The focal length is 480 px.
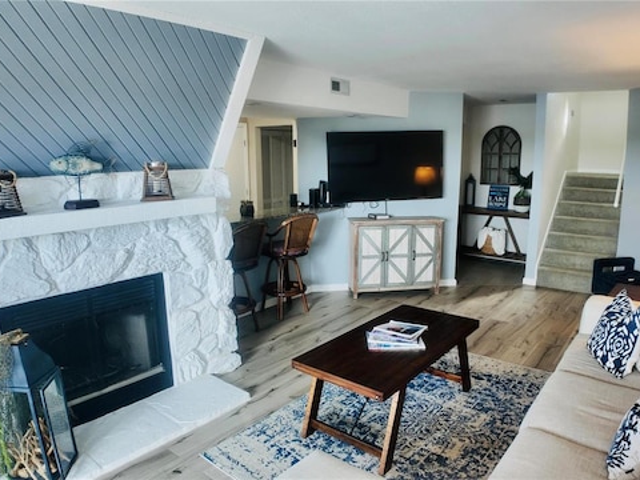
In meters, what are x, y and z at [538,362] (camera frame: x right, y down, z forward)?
(1.65, 0.92, 3.57)

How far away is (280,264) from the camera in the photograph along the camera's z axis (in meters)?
4.59

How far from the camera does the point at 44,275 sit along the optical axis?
267 cm

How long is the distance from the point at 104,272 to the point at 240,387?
1159 millimetres

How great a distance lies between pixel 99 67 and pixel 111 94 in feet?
0.53

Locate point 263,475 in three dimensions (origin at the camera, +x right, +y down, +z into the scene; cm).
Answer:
(-28, 116, 240)

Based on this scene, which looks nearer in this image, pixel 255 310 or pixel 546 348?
pixel 546 348

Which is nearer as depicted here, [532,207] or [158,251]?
[158,251]

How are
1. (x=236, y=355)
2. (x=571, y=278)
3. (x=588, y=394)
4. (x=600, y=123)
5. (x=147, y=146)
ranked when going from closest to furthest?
(x=588, y=394), (x=147, y=146), (x=236, y=355), (x=571, y=278), (x=600, y=123)

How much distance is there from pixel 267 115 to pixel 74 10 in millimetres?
3049

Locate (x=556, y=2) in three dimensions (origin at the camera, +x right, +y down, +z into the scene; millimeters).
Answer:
(1087, -1092, 2167)

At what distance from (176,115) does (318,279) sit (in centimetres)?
291

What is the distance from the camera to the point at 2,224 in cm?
227

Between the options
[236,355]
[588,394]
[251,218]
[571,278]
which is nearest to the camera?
[588,394]

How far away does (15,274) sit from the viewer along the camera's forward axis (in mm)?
2556

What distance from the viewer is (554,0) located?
215 centimetres

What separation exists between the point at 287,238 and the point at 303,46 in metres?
1.83

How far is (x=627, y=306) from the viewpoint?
8.68 ft

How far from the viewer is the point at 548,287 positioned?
18.2ft

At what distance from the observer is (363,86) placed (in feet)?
14.9

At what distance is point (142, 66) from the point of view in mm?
2589

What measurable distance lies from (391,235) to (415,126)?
4.14 ft
